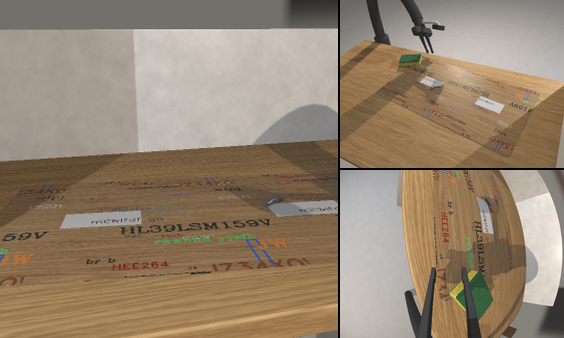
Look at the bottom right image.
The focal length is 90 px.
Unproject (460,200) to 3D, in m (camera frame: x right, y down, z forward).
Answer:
(0.022, -0.126, 0.189)

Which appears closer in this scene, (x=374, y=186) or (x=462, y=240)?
(x=462, y=240)

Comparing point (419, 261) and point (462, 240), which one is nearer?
point (419, 261)

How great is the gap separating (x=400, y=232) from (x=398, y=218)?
17.1 centimetres

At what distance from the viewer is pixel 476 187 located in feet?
0.75

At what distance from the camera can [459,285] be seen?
0.17 m

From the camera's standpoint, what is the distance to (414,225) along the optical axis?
13.6 centimetres

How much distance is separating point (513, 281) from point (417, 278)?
405 millimetres

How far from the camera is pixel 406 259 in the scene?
95.7 centimetres

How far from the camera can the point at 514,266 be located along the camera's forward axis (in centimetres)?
35.1

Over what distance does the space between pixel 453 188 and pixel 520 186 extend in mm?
685

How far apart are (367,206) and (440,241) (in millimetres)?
1258

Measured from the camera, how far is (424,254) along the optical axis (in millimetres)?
145

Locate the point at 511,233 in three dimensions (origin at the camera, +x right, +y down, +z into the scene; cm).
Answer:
(26.8, -8.7, 34.2)

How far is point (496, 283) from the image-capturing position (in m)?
0.26

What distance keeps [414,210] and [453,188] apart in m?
0.12

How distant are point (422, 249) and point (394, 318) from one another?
1276 mm

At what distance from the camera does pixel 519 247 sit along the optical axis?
397 millimetres

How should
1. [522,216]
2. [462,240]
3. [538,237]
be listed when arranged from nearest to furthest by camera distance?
[462,240] < [538,237] < [522,216]

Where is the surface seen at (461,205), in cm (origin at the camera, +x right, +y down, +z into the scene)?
(2.3, -11.0, 18.9)

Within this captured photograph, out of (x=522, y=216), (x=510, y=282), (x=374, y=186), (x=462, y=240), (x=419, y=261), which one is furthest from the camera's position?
(x=374, y=186)

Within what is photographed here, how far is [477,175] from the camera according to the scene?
242 mm
